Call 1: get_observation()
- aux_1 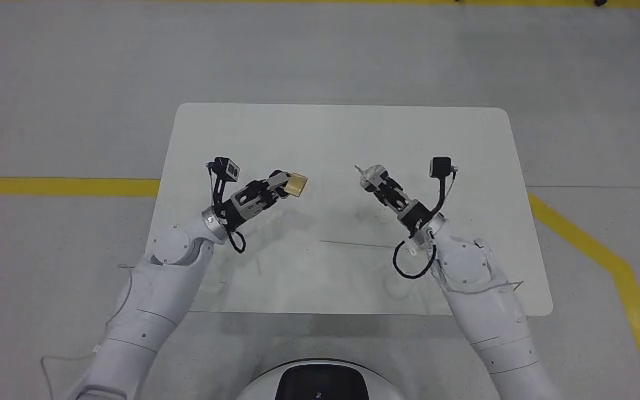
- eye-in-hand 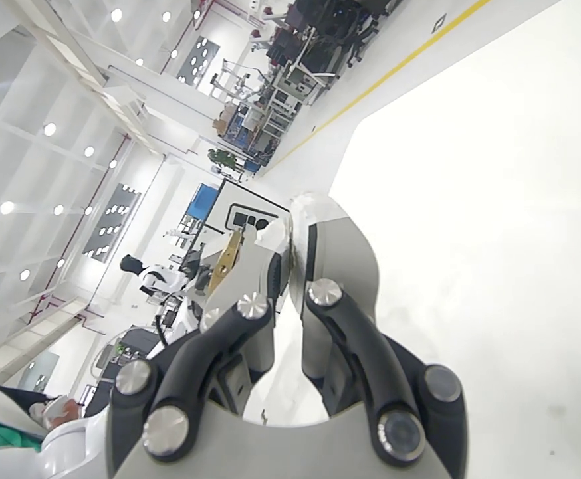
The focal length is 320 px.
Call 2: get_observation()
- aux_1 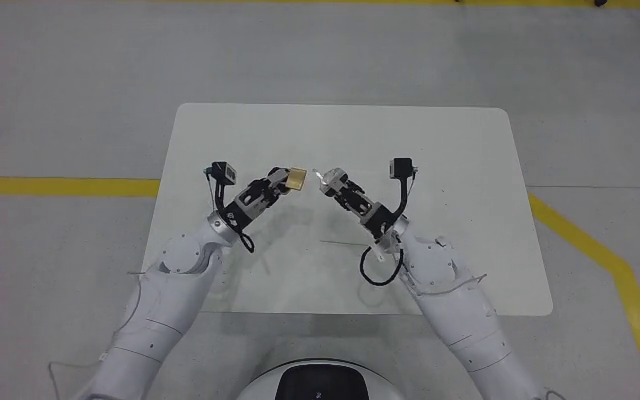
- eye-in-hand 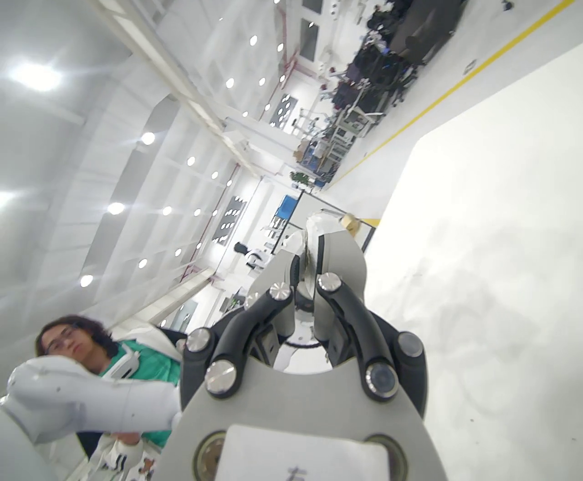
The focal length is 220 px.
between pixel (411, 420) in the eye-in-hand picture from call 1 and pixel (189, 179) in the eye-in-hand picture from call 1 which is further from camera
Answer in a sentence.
Looking at pixel (411, 420) in the eye-in-hand picture from call 1 and pixel (189, 179) in the eye-in-hand picture from call 1, the one further back is pixel (189, 179) in the eye-in-hand picture from call 1.
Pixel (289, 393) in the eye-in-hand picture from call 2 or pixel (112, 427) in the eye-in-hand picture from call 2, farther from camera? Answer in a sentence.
Between pixel (289, 393) in the eye-in-hand picture from call 2 and pixel (112, 427) in the eye-in-hand picture from call 2, the object deeper in the scene is pixel (112, 427) in the eye-in-hand picture from call 2.
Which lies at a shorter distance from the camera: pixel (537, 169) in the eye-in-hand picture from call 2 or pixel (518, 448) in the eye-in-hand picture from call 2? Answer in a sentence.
Of pixel (537, 169) in the eye-in-hand picture from call 2 and pixel (518, 448) in the eye-in-hand picture from call 2, nearest the camera position is pixel (518, 448) in the eye-in-hand picture from call 2.
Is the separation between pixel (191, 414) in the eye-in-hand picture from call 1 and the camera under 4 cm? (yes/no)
no
